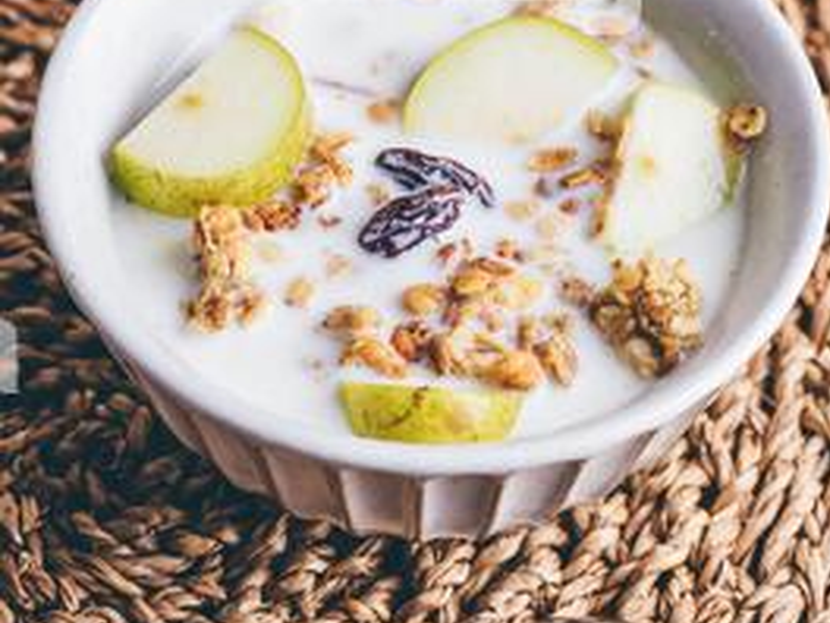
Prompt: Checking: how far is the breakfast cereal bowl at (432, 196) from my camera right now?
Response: 61.5 centimeters

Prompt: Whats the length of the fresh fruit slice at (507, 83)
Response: 4.0 centimeters

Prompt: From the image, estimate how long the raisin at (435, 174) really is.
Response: 2.1 centimeters

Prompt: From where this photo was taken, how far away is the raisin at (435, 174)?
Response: 61.9 centimeters

